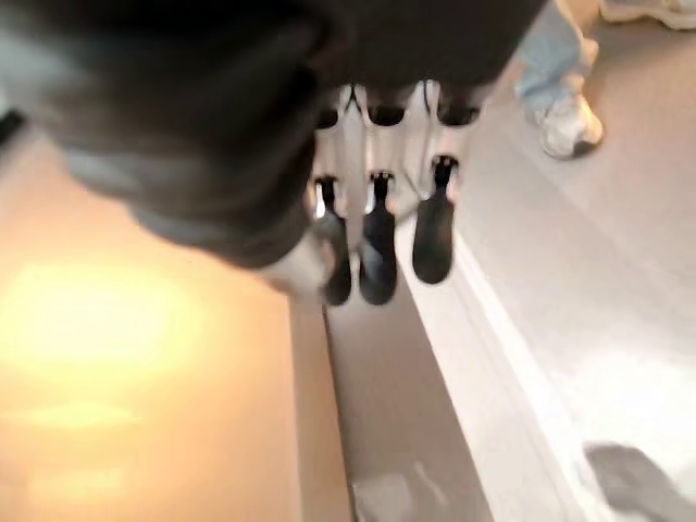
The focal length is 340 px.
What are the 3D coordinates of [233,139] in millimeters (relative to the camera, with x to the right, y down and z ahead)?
(-14, -20, 51)

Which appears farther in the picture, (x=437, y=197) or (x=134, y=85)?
(x=437, y=197)

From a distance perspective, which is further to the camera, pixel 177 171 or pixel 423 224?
pixel 423 224

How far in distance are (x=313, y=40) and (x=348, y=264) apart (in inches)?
3.22

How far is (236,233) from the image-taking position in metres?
0.069

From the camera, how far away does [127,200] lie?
0.204 ft

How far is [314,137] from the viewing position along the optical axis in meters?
0.072

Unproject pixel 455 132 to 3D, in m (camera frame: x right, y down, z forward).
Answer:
(0.048, -0.057, 0.135)

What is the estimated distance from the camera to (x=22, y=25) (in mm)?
40

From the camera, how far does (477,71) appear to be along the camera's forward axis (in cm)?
9.2

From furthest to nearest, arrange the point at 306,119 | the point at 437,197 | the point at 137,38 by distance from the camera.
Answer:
the point at 437,197 → the point at 306,119 → the point at 137,38

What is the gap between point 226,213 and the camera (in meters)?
0.063

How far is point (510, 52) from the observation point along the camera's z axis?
0.089m

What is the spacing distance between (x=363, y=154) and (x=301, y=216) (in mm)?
87

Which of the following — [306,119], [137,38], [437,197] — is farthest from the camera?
[437,197]

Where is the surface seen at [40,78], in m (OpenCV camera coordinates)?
(-0.036, -0.025, 0.042)

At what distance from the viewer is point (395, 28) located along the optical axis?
7.3 centimetres

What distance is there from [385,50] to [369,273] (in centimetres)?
8.1

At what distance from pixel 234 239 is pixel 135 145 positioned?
27 millimetres

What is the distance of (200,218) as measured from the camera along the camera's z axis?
64mm

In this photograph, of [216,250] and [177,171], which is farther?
[216,250]

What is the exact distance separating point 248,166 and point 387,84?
5.6cm

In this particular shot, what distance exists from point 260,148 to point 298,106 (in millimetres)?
12
